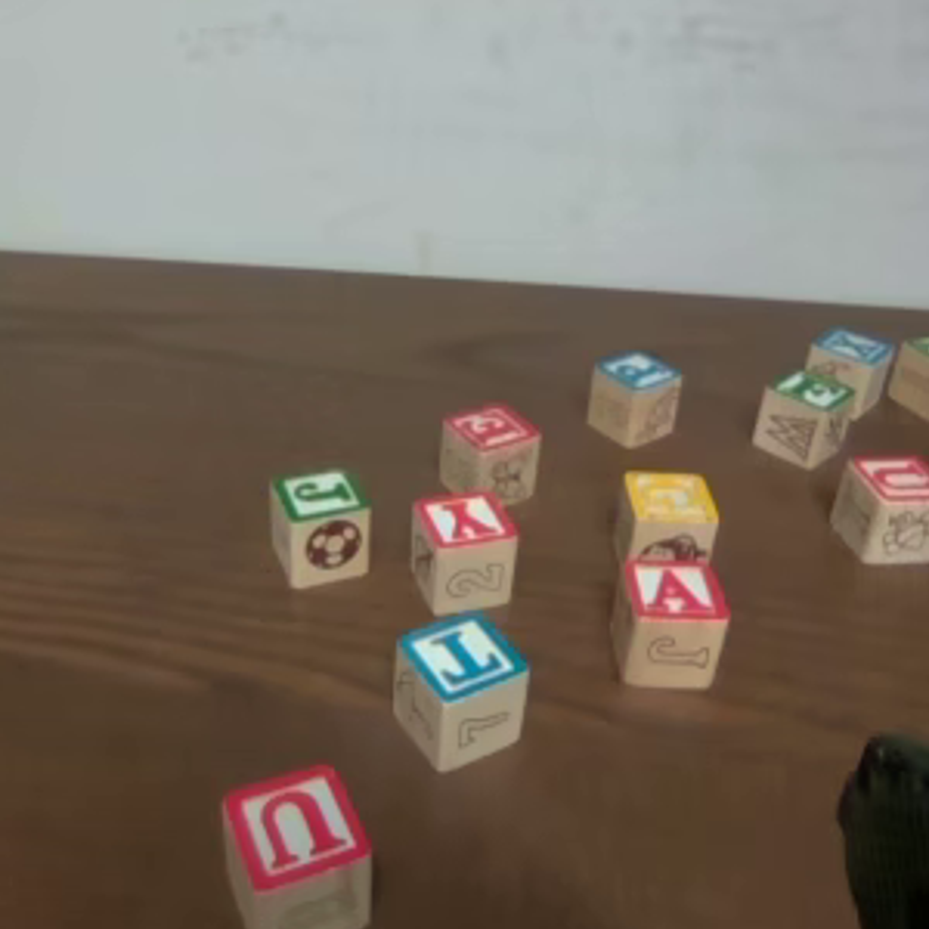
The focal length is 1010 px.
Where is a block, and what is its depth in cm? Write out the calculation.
Position in the image: (292, 837)
Endpoints: (233, 883), (365, 839)
Size in pixels = sqrt((365 - 233)^2 + (883 - 839)^2) = 139 px
Actual size ≈ 3.3 cm
Depth = focal length * actual size / size in pixels = 1010 * 3.3 / 139 = 24.0 cm
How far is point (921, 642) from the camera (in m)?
0.350
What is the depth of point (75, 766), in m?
0.300
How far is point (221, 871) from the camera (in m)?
0.270
